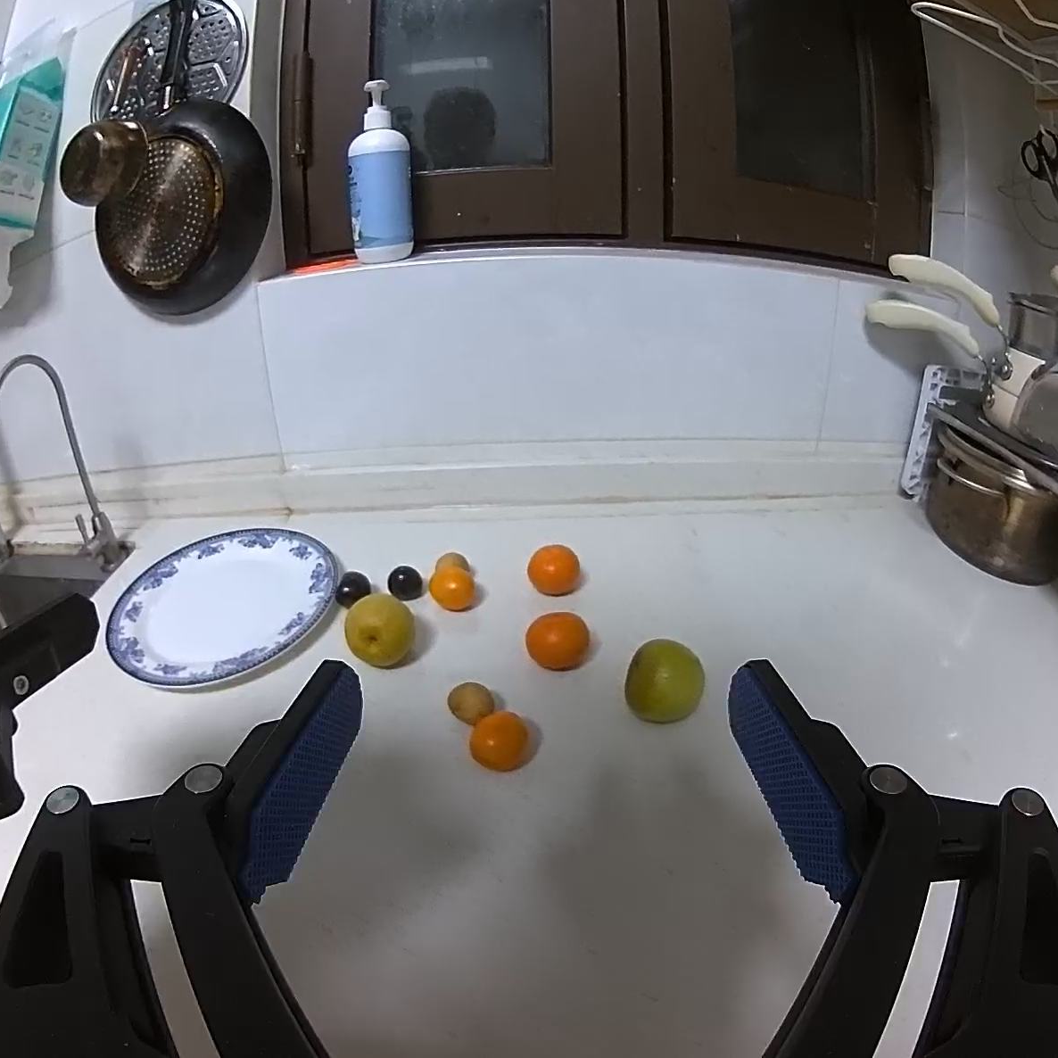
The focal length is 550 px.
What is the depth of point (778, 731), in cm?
9.0
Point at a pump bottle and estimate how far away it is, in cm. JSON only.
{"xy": [379, 185], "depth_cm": 42.8}
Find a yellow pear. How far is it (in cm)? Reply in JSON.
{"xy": [379, 631], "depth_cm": 34.0}
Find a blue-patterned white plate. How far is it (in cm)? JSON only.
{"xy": [226, 604], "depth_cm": 40.6}
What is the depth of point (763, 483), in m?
0.566
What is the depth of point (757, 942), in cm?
18.2
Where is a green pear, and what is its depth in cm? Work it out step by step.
Position in the image: (665, 680)
Endpoints: (624, 681), (706, 681)
Size in pixels = 706 - 624 = 82 px
Actual size ~ 4.8 cm
Distance from the camera = focal length * actual size / size in pixels = 550 * 4.8 / 82 = 32.2 cm
